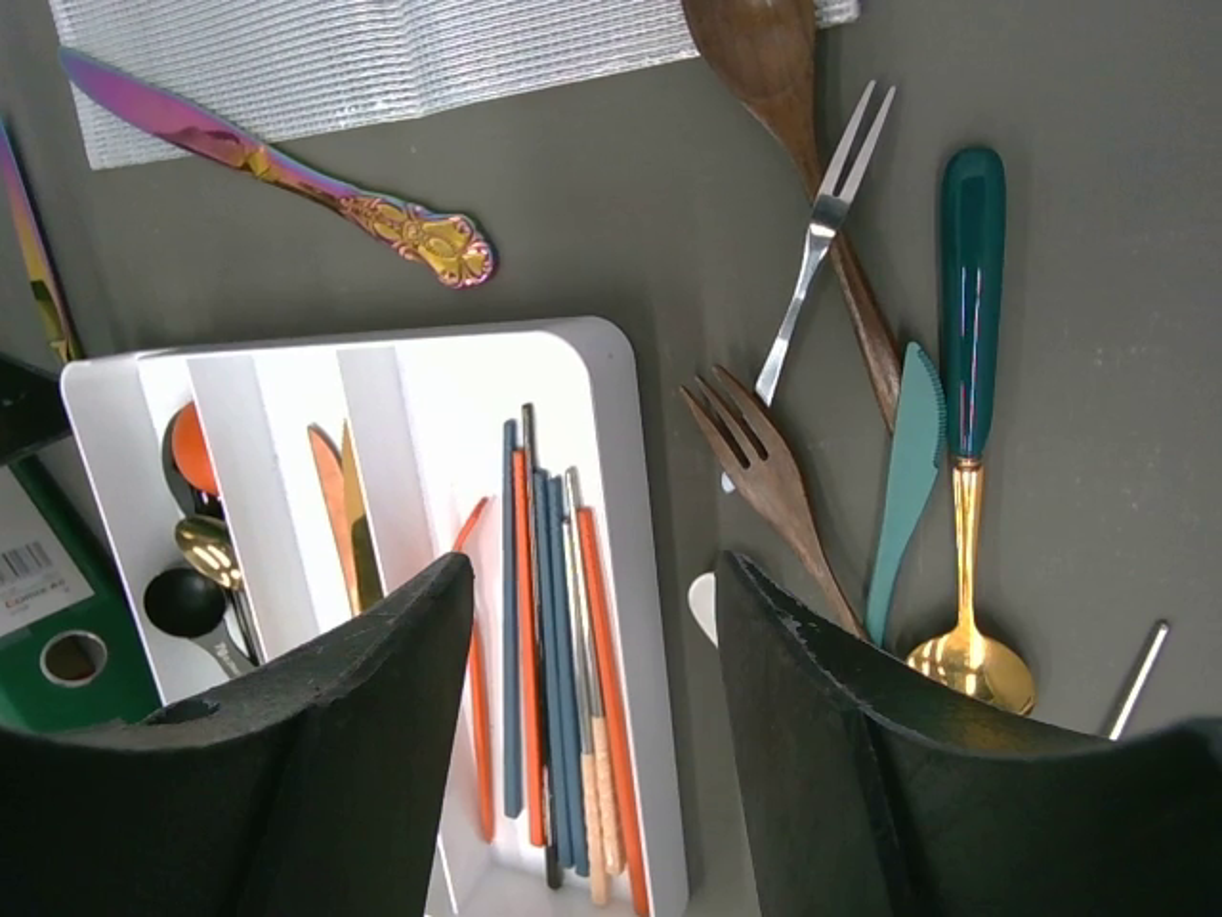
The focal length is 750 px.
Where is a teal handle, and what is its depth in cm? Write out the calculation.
Position in the image: (974, 182)
Opposite edges: (972, 148), (972, 459)
Span in the image = 459 - 148 = 311 px
Real span ≈ 8.4 cm
Depth = focal length * real span / span in the image = 750 * 8.4 / 311 = 20.3 cm
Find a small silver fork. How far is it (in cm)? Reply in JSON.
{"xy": [833, 201], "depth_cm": 20.9}
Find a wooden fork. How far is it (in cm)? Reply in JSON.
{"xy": [753, 453], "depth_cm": 24.1}
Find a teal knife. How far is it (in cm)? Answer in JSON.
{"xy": [919, 440], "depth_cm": 21.8}
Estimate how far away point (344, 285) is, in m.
0.298
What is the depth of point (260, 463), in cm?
33.2
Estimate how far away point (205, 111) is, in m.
0.298
